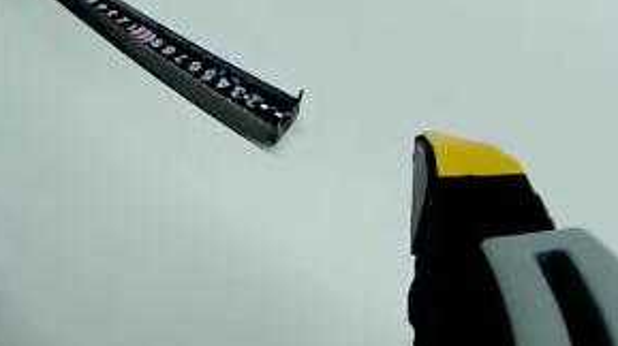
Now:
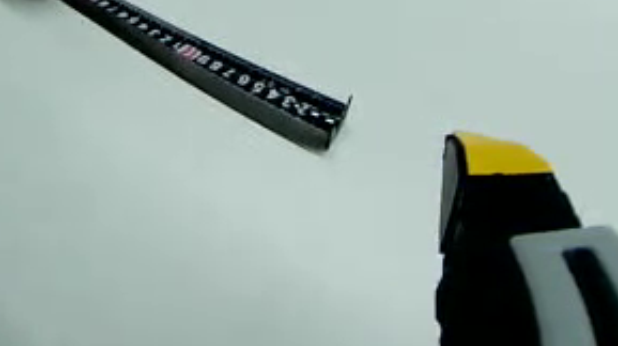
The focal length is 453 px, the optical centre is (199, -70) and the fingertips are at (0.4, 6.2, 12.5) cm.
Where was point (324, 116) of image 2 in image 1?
[273, 109]
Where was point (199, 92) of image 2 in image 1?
[151, 77]
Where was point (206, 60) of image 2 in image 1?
[159, 44]
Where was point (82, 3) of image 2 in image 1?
out of view
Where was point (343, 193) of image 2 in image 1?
[296, 187]
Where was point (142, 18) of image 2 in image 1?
out of view
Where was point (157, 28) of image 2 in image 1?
[115, 9]
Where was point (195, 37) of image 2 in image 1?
[151, 20]
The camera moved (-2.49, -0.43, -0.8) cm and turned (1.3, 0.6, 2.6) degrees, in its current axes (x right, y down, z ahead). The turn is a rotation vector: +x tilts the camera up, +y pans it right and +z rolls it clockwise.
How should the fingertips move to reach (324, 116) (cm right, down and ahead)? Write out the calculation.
Match in image 1: (273, 109)
Lens distortion: too large to triangulate
Depth by eye ≈ 21.9 cm
Right of the camera ≈ 6.6 cm
Down from the camera ≈ 9.9 cm
From the fingertips = (right, down, depth) − fingertips = (6.6, 9.9, 21.9) − (0.4, 6.2, 12.5) = (6.2, 3.7, 9.4) cm
If I closed now, would that point be between the fingertips? no
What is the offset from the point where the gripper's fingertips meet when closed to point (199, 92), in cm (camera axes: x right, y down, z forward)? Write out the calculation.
Match in image 1: (151, 77)
Lens distortion: small
With the camera's turn undone = (151, 77) rotated by (-1.3, -0.6, -2.6) degrees = (153, 91)
Parallax in x = 153 − 199 = -46 px
Pixels from centre = 153 − 199 = -46 px
Depth = (focal length × move right − pixels from centre × move ahead) ÷ parallax = (453 × (-2.49) − (-46) × (-0.8)) ÷ (-46) = (-1127.97 − 36.8) ÷ (-46) = -1164.77 ÷ (-46) = 25.3 cm
Right of the camera ≈ 0.0 cm
Down from the camera ≈ 9.6 cm
From the fingertips = (right, down, depth) − fingertips = (0.0, 9.6, 25.3) − (0.4, 6.2, 12.5) = (-0.4, 3.4, 12.8) cm
If I closed now, would that point be between the fingertips? no
